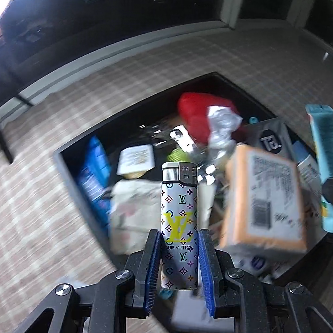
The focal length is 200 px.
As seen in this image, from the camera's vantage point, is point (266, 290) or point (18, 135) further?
point (18, 135)

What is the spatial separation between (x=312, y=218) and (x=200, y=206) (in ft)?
0.533

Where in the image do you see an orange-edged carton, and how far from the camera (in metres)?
(265, 206), 0.161 metres

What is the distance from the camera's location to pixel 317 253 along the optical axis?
18.7 centimetres

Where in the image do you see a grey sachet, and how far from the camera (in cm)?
(271, 141), 24.4 cm

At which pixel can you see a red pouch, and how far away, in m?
[200,115], 0.268 m

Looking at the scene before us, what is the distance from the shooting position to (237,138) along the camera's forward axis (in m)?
0.238

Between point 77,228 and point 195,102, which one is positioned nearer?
point 77,228

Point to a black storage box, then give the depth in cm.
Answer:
(65, 157), 24.7 cm

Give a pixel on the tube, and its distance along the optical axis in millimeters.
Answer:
[326, 164], 101 millimeters

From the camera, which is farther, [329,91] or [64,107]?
[329,91]

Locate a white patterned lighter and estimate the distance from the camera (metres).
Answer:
(179,223), 0.106 metres

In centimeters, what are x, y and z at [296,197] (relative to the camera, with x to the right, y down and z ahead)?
(13.0, 2.9, 16.9)

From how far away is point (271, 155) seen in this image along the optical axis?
19.5 centimetres

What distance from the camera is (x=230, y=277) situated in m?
0.070

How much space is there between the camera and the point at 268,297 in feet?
0.188

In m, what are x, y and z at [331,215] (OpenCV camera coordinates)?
(0.115, 0.032, 0.101)

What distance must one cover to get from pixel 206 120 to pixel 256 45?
50.7cm

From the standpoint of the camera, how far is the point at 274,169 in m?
0.184

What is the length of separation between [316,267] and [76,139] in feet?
1.149

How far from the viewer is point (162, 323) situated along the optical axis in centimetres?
14.3

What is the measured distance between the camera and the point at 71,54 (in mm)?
391

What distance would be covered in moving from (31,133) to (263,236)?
1.308ft
